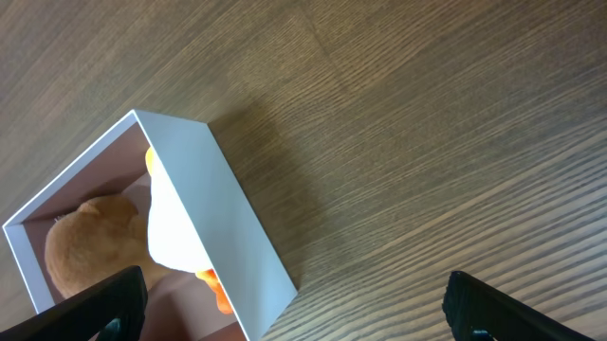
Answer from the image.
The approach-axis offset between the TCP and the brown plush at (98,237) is 15.9 cm.
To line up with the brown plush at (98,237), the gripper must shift left.
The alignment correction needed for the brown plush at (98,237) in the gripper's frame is 19.0 cm to the left and 10.4 cm down.
